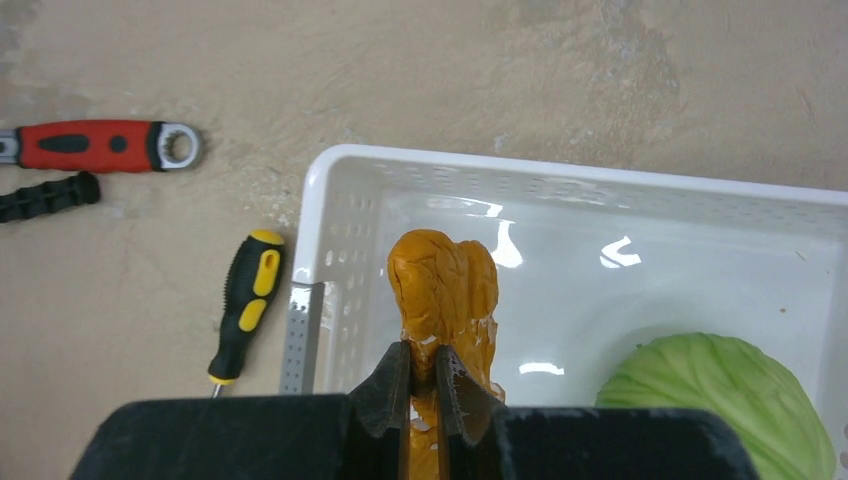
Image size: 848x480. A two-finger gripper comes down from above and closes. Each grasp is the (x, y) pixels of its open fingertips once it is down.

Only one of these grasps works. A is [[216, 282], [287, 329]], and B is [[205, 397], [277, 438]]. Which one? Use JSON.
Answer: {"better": "A", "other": "misses"}

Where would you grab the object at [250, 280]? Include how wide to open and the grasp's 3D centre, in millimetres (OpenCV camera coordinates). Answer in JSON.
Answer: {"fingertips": [[221, 293], [284, 320]], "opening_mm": 48, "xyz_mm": [-117, 40, 282]}

